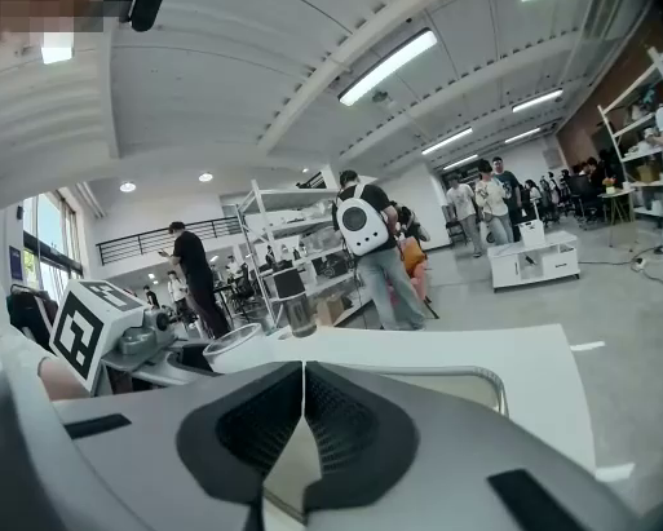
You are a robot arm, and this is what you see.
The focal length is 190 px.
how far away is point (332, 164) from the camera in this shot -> 381.6 cm
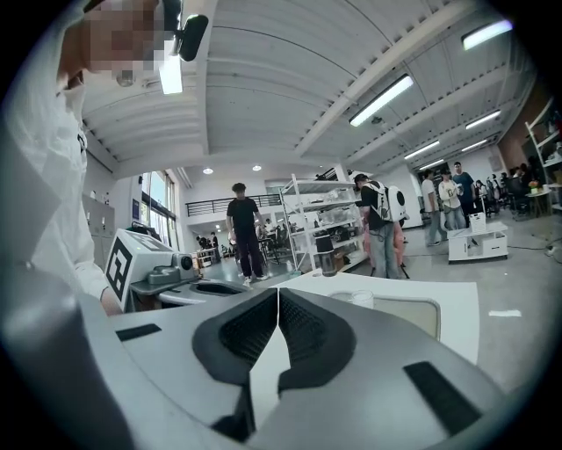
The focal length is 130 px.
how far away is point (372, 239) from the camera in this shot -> 152.4 cm
